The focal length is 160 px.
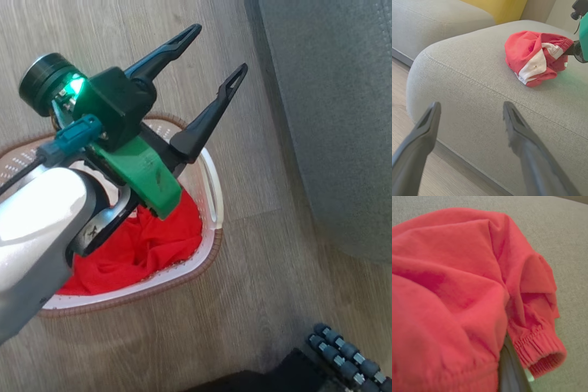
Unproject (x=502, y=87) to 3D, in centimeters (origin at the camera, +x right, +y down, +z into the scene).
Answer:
(2.4, -2.3, 32.6)

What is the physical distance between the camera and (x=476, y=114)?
1.098 feet

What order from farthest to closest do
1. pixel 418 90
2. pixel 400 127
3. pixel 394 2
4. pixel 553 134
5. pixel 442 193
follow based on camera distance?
pixel 394 2, pixel 400 127, pixel 442 193, pixel 418 90, pixel 553 134

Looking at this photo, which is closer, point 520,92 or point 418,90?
point 520,92

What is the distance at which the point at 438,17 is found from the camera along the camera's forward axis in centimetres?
61.5

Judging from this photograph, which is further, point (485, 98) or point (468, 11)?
point (468, 11)

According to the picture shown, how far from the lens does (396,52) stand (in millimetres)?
771

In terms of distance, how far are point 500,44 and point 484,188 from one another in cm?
43.6

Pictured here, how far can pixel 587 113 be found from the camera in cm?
32.0

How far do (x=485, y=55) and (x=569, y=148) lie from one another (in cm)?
26.3

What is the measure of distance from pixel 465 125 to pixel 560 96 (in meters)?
0.210

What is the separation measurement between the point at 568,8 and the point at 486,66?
1231 millimetres

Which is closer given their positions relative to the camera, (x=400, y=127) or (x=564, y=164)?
(x=564, y=164)

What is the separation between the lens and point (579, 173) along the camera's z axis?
300 mm

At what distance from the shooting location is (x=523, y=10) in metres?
1.149

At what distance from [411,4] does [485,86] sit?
1.980 feet

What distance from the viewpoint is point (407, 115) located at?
1.978 ft

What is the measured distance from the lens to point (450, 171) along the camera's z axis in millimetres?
499

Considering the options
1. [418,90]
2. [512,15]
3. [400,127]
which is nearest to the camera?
[418,90]

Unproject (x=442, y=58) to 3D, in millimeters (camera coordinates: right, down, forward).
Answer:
(-113, -94, 363)

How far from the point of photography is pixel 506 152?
13.42 inches

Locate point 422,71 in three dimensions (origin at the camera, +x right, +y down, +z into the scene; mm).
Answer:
(-166, -66, 371)

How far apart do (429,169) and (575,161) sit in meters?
0.402
